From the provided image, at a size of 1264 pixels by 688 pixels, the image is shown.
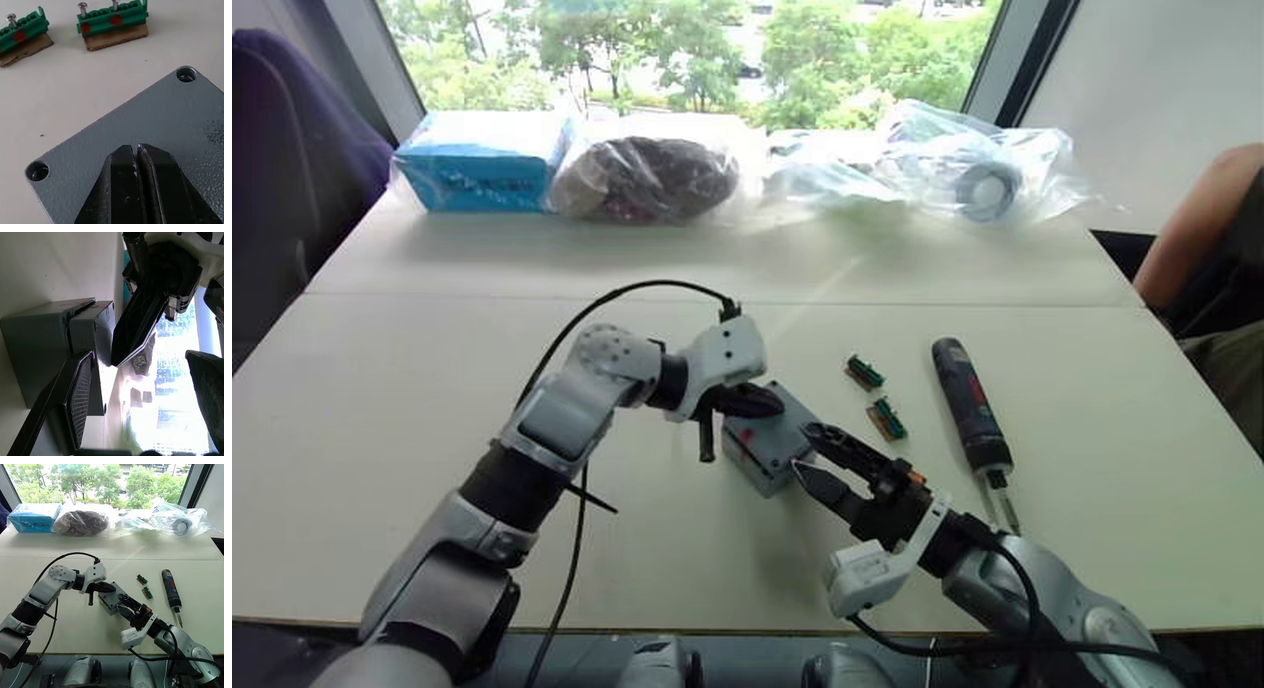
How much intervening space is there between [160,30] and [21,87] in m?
0.104

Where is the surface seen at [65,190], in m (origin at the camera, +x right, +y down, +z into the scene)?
(-0.016, 0.026, 0.102)

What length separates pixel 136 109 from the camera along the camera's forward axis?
11.9 cm

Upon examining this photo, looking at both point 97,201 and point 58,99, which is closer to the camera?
point 97,201

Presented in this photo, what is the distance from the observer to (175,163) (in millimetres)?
89

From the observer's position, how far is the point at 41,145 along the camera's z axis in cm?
17.7

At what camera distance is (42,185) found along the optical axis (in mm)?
104

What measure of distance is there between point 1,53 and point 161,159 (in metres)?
0.156

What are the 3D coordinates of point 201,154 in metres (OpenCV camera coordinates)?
(0.031, 0.015, 0.106)

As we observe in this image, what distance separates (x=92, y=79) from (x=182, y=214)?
0.481 ft

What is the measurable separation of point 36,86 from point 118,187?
0.143 meters

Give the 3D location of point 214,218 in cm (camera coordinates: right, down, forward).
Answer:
(2.4, 2.5, 7.0)

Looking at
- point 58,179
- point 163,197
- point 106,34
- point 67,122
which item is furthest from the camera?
point 106,34

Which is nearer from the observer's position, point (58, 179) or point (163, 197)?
point (163, 197)

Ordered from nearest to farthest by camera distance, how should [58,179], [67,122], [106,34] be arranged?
[58,179], [67,122], [106,34]

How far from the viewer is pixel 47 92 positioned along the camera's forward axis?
199 mm

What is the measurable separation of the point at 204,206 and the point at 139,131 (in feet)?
0.146

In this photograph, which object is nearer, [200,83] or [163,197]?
[163,197]

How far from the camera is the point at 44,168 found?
0.110 meters

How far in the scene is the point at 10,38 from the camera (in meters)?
0.207

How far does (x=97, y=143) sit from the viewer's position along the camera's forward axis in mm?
112

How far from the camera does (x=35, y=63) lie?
212 mm

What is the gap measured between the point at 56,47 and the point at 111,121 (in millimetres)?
120
